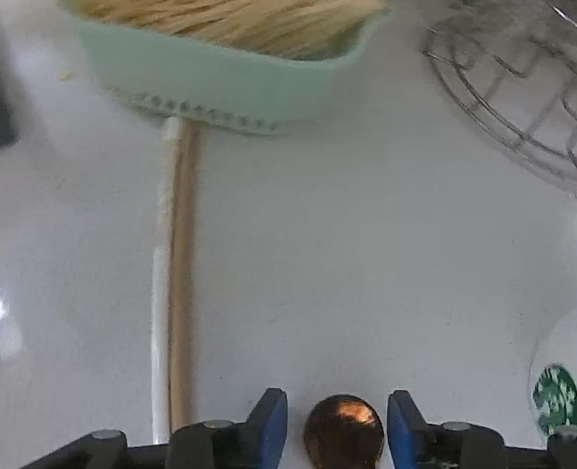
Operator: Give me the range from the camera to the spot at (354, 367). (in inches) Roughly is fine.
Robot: About 7 in.
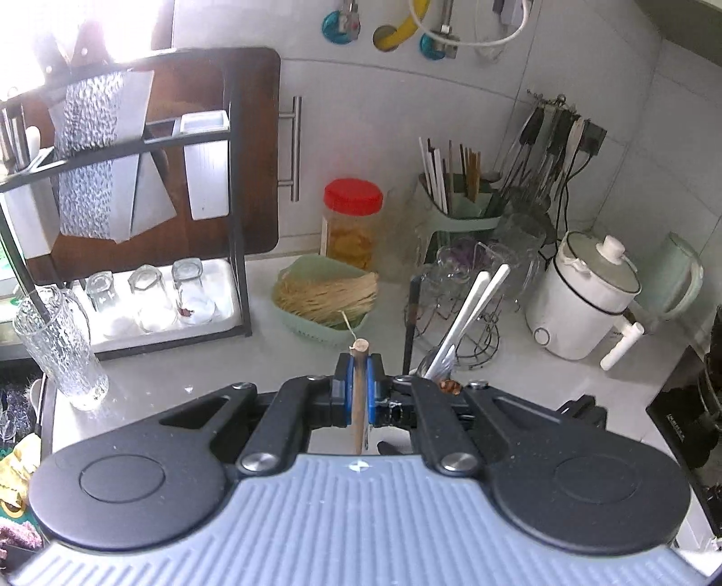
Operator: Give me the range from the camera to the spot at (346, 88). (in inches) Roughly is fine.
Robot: About 18 in.
